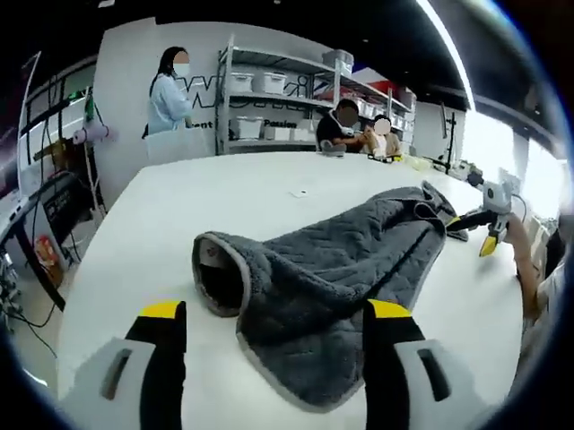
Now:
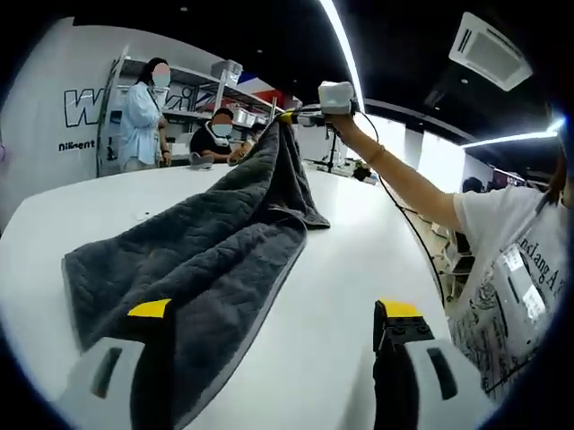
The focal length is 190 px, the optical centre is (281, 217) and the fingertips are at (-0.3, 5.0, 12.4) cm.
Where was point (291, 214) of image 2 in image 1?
[434, 215]
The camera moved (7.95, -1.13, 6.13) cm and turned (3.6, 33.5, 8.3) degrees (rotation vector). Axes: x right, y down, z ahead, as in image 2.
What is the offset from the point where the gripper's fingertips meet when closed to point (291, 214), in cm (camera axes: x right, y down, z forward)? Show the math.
In image 1: (434, 215)
Lens distortion: too large to triangulate
Depth ~ 37.0 cm
Right of the camera = (x - centre x) * depth / focal length = (291 - 281) * 37.0 / 190 = 1.9 cm
Down from the camera = (y - centre y) * depth / focal length = (214 - 217) * 37.0 / 190 = -0.6 cm
Offset = (right, down, depth) - fingertips = (1.9, -0.6, 37.0) - (-0.3, 5.0, 12.4) = (2.2, -5.6, 24.6) cm
Between the fingers? no
